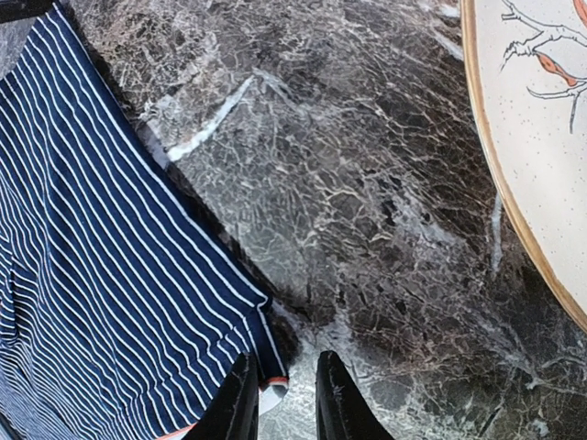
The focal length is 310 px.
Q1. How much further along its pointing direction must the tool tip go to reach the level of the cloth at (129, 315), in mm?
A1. 30 mm

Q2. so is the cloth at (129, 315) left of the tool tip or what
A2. Yes

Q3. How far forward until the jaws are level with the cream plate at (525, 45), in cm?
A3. 2.0 cm

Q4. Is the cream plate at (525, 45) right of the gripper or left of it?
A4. Right

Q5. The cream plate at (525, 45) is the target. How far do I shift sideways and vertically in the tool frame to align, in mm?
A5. Right: 72 mm, up: 107 mm

